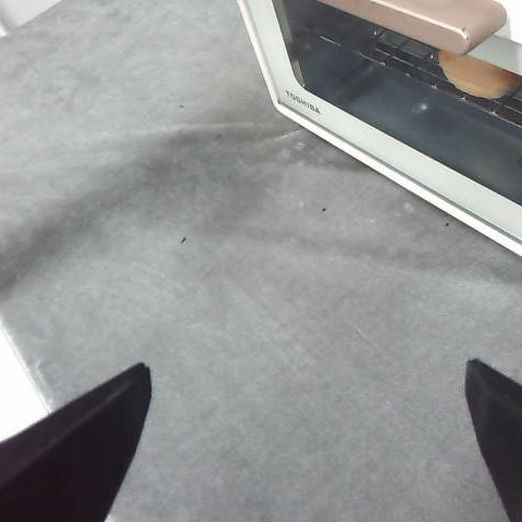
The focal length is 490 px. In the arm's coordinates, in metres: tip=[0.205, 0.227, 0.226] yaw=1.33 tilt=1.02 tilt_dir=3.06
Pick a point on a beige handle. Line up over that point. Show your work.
Beige handle: at (430, 16)
Where the gripper would land: (393, 514)
Offset right in the image ≈ 0.050 m
Offset up in the image ≈ 0.149 m
Image right, in the arm's axes = (cos(yaw), sin(yaw)) = (cos(1.33), sin(1.33)) = (0.238, 0.971)
Image up, in the arm's axes = (-sin(yaw), cos(yaw)) = (-0.971, 0.238)
Move = offset right × image right + offset up × image up = 0.050 × (0.238, 0.971) + 0.149 × (-0.971, 0.238) = (-0.133, 0.084) m
Target = tip + move = (0.205, 0.227) + (-0.133, 0.084) = (0.072, 0.311) m
Length of the move = √((-0.133)² + 0.084²) = 0.157 m
Lined up already (within 0.02 m)? 0.157 ≥ 0.02, so no
